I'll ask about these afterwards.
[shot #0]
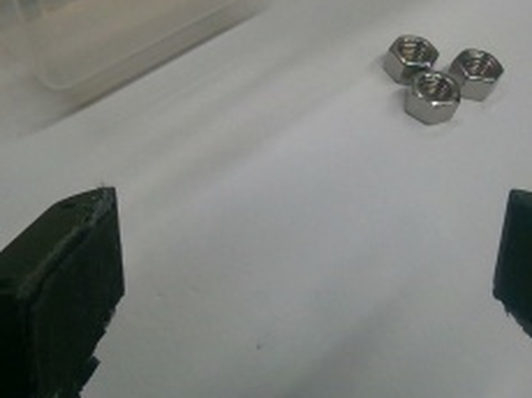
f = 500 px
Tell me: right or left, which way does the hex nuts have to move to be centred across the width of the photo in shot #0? left
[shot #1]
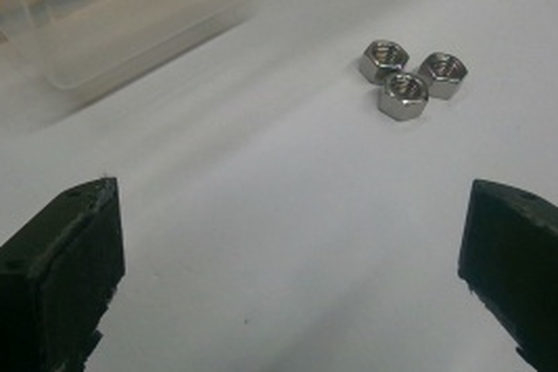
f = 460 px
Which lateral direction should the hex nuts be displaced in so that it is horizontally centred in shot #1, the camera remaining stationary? left
